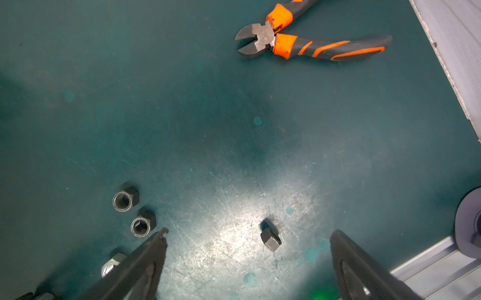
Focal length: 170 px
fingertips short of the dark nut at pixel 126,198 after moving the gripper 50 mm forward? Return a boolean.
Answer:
True
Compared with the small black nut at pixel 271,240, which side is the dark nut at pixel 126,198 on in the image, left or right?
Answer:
left
